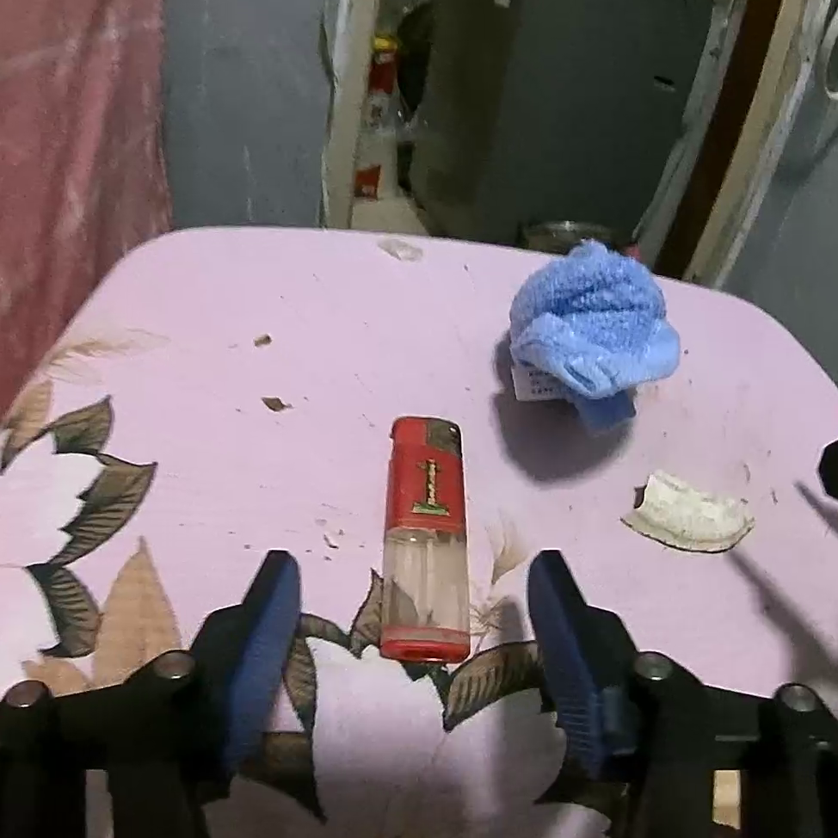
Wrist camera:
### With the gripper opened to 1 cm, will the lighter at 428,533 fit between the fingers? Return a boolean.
false

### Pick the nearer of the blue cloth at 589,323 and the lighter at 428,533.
lighter

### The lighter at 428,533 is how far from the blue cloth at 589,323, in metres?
0.093

